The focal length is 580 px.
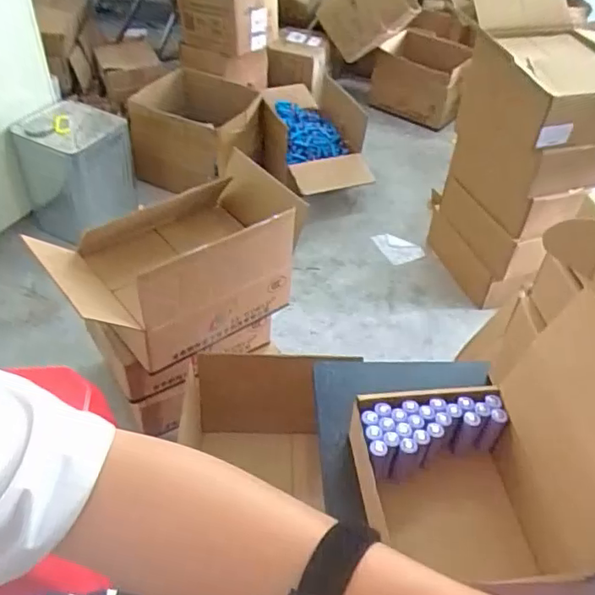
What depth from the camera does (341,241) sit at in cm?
176.4

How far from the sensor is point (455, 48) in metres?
2.23

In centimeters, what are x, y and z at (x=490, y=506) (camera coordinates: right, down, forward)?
(15.8, 17.1, 47.7)

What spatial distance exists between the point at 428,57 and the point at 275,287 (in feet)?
5.45

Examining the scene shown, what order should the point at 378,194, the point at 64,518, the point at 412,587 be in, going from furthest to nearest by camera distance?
the point at 378,194 → the point at 64,518 → the point at 412,587

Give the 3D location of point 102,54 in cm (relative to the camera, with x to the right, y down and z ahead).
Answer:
(-63.0, -78.6, 188.9)

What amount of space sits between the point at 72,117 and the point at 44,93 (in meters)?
0.09

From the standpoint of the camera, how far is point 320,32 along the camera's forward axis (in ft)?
7.12

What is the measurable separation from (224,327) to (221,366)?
93 mm

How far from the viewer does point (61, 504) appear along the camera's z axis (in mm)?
311

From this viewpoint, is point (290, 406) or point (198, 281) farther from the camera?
point (290, 406)

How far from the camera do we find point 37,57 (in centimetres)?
150.9

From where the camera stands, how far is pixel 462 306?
5.279ft

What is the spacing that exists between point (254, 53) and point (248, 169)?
1011 mm

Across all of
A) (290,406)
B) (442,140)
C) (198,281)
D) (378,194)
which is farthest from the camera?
(442,140)

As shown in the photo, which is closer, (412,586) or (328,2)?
(412,586)

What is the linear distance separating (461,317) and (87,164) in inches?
41.69

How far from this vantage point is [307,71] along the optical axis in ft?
6.67

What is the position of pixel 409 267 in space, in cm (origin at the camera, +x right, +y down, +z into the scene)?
(32.8, -8.8, 171.2)

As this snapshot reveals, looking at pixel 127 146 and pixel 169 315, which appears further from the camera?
pixel 127 146

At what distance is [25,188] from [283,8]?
1190 millimetres

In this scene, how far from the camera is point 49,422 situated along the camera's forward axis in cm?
32.3

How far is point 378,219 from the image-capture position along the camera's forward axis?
6.335ft
